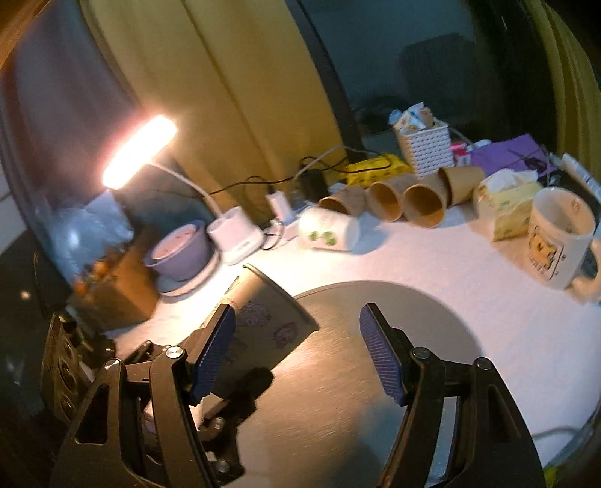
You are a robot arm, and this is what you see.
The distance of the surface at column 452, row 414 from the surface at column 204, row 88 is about 23.8 inches.
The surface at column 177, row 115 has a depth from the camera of 14.0 inches.
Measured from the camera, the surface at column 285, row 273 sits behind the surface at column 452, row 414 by 10.4 inches.
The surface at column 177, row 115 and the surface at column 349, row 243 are 15.7 inches apart.
